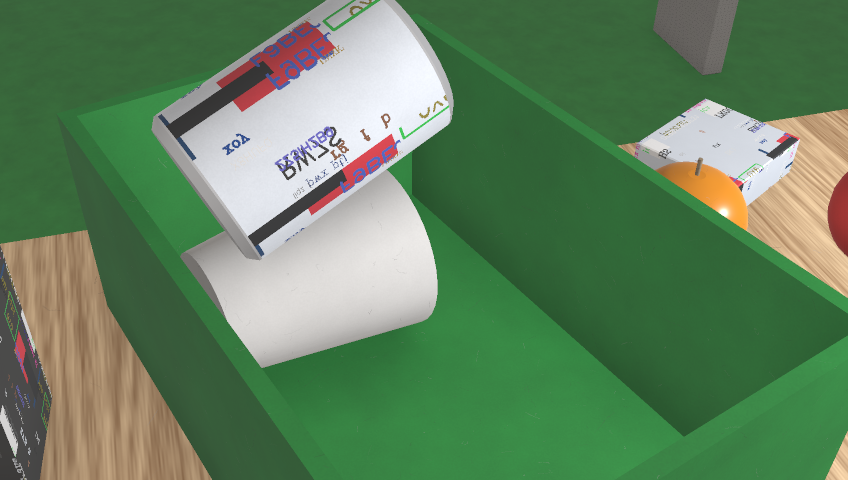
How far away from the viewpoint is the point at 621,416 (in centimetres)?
44.4

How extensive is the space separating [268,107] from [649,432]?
231 millimetres

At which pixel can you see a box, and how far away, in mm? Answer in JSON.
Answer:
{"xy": [723, 146], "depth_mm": 587}

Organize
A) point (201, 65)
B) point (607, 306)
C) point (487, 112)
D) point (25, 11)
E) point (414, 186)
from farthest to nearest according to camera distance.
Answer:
point (25, 11), point (201, 65), point (414, 186), point (487, 112), point (607, 306)

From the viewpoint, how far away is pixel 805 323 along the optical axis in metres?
0.349

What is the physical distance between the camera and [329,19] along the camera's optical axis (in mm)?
377

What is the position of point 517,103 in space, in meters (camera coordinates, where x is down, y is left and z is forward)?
(-0.067, -0.046, 0.454)

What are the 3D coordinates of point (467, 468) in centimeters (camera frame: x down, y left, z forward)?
(10.3, -2.0, 41.8)

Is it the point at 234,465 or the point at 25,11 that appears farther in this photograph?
the point at 25,11

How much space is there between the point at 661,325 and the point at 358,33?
18.7 centimetres

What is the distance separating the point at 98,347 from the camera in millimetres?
478

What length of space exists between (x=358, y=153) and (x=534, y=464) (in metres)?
0.163

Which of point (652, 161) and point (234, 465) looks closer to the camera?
point (234, 465)

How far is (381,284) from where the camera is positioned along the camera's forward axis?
1.409ft

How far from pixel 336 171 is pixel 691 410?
0.641 feet

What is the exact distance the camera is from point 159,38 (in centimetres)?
253.0

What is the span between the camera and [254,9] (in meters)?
2.683

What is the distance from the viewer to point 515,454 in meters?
0.425
